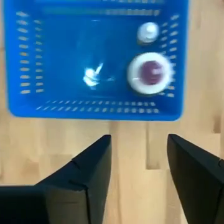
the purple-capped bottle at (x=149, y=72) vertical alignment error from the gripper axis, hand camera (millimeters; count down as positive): -34
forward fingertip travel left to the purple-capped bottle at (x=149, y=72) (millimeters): 31
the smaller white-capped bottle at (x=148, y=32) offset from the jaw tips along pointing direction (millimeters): 94
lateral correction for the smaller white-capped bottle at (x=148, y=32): right
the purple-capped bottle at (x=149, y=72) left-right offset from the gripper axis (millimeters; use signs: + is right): +5
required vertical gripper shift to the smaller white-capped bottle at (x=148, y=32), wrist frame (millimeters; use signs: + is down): -59
